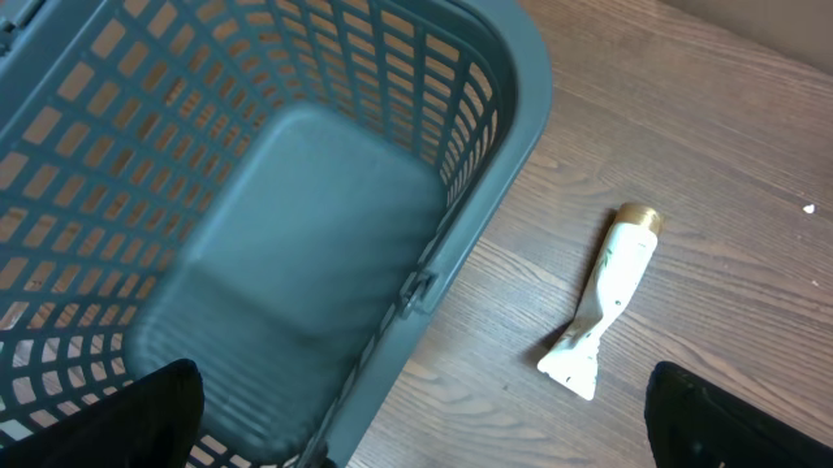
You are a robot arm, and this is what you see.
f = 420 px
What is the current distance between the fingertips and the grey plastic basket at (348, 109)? About 42.4 centimeters.
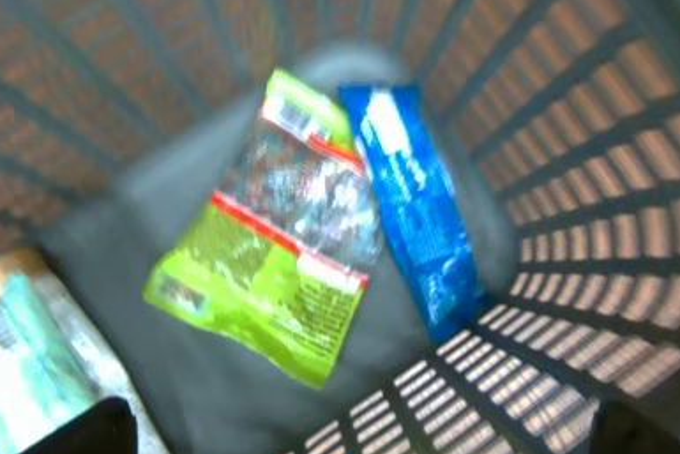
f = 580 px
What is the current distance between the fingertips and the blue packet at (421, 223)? About 32.8 centimeters.
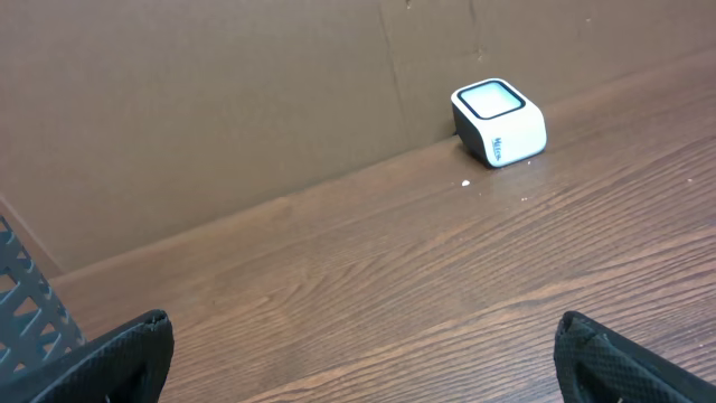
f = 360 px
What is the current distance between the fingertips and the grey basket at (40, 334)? About 24.3 centimeters.
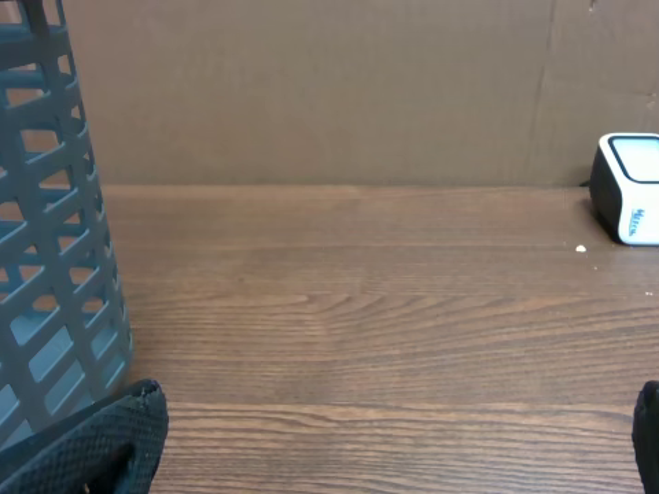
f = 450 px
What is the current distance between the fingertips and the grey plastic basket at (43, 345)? About 19.0 centimeters.
